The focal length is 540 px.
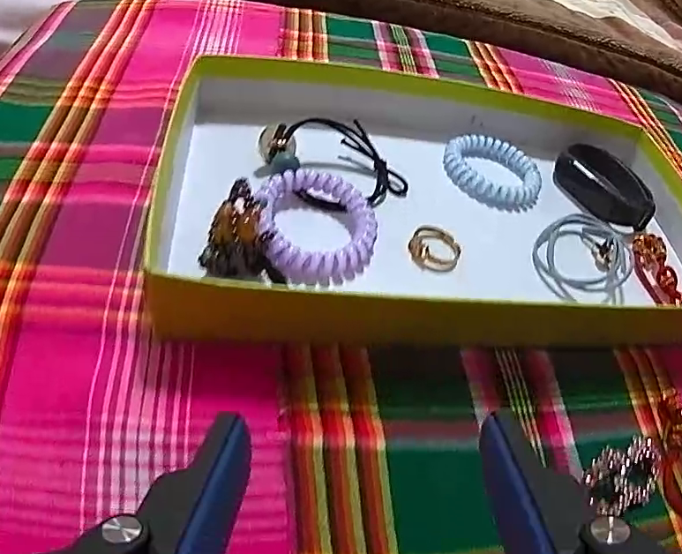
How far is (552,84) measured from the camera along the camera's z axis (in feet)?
1.262

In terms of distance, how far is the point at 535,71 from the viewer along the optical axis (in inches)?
15.37

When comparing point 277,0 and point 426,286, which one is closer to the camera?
point 426,286

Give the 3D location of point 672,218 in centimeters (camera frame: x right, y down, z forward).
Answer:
(19.8, -3.6, 28.0)

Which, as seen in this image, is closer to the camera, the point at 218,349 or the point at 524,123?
the point at 218,349

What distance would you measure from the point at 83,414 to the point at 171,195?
93 mm

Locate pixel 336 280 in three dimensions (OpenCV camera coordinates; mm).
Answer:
(-2, 1, 210)

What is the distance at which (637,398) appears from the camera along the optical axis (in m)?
0.203

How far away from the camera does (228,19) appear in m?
0.347

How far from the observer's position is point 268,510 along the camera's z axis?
0.150m

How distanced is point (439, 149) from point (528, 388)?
0.144 m

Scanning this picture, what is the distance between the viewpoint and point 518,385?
19.7cm

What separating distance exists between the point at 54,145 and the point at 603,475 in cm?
27.8

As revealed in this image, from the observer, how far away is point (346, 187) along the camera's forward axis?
23.0 centimetres

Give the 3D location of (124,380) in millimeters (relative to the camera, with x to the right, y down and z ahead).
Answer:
(-71, 34, 167)

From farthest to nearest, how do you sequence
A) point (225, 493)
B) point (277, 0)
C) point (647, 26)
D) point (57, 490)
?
point (647, 26) → point (277, 0) → point (57, 490) → point (225, 493)

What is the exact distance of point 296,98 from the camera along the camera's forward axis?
10.74 inches

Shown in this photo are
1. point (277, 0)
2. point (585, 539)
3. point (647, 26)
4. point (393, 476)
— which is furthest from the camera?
point (647, 26)

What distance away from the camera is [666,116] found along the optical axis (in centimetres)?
40.3

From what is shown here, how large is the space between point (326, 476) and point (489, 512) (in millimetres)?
55

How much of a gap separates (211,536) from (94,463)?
0.081 metres

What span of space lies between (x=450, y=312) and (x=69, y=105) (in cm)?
22.4

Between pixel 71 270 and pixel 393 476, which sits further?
pixel 71 270
